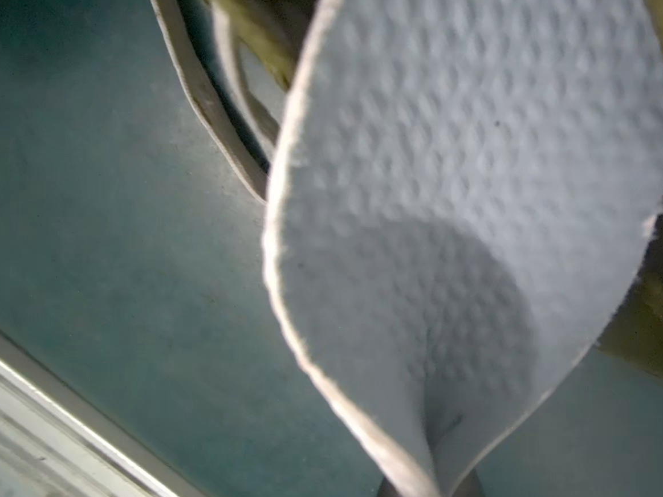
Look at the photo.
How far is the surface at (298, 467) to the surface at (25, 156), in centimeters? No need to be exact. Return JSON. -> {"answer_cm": 20}
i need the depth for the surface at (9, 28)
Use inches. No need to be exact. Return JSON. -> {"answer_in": 8}
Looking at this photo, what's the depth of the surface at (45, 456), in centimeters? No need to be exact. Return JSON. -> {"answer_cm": 30}
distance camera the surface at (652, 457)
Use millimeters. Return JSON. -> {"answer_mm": 147}
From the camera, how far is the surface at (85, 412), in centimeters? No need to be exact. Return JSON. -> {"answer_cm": 27}
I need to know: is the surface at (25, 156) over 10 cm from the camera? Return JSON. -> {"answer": true}
